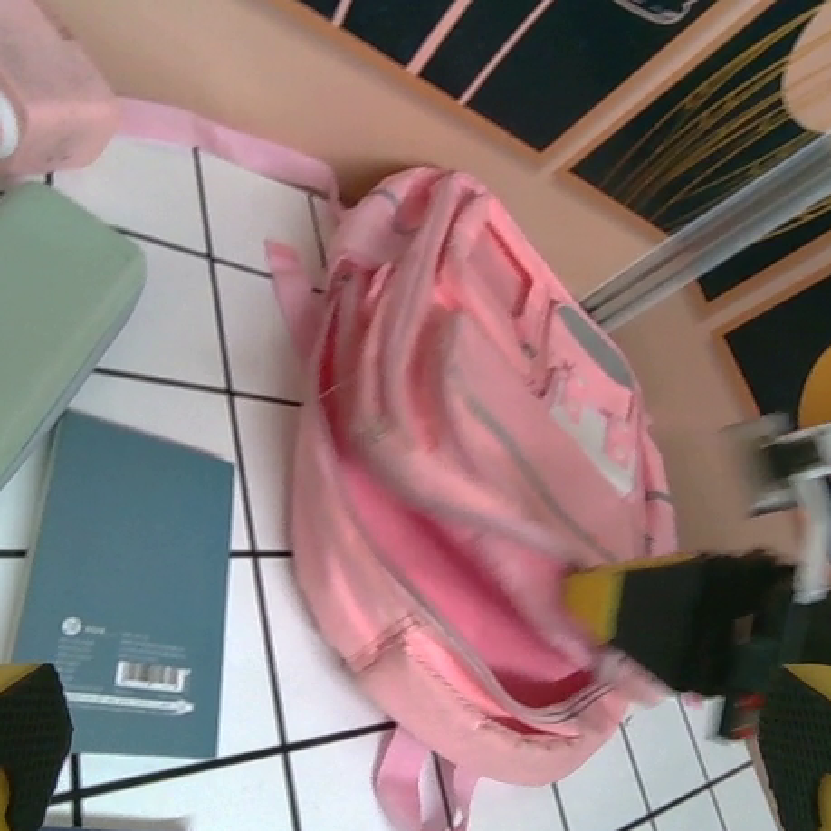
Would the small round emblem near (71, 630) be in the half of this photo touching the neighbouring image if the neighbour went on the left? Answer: Yes.
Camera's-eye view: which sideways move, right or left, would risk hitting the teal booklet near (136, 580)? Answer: Left.
